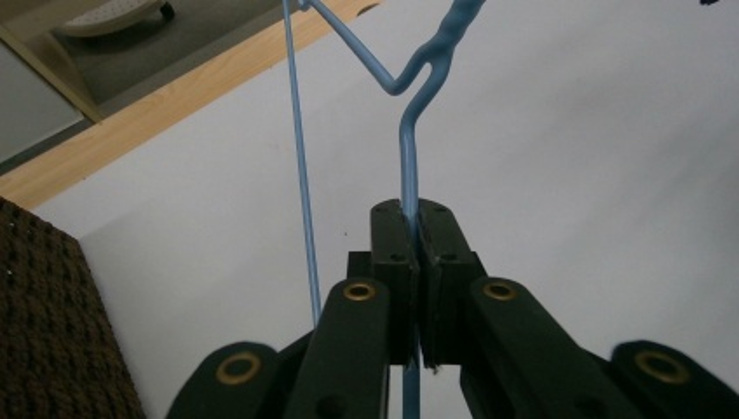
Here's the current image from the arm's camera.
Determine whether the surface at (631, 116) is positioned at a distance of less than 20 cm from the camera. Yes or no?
No.

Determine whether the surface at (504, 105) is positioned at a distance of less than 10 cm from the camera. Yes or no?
No.

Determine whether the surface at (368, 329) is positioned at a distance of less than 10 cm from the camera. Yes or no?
Yes.

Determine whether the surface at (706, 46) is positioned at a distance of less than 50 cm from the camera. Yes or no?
Yes.

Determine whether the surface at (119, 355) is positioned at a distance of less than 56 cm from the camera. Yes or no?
Yes.

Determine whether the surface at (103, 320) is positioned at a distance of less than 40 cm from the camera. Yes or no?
Yes.

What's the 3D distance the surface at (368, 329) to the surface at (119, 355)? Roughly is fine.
About 26 cm.

